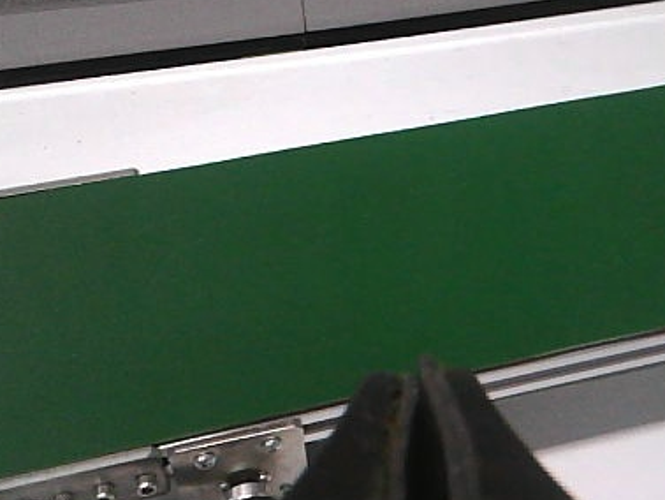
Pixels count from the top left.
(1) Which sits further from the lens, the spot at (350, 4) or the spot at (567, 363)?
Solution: spot at (350, 4)
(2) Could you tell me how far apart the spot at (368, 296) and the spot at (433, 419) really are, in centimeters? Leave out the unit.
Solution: 26.2
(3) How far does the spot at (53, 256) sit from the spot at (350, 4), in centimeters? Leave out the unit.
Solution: 29.7
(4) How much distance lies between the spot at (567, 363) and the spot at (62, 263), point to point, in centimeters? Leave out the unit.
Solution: 22.1
